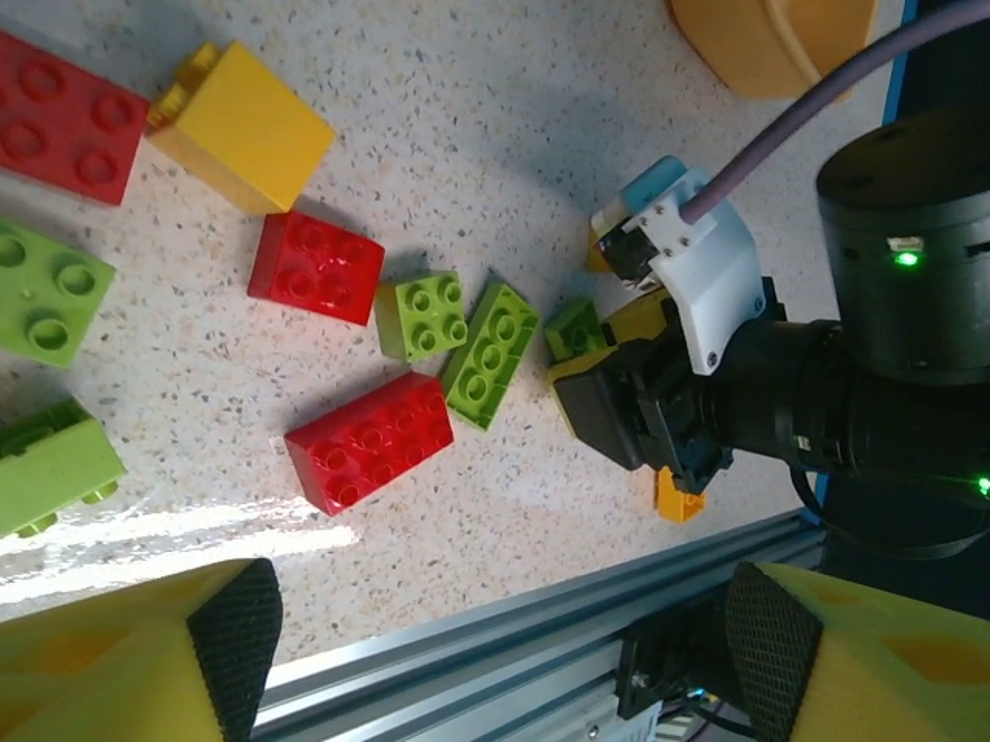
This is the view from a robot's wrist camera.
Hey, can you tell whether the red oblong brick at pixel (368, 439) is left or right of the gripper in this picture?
left
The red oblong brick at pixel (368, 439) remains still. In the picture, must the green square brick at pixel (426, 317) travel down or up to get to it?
down
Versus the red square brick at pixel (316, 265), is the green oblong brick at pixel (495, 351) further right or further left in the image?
right
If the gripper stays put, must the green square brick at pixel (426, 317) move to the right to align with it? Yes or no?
yes
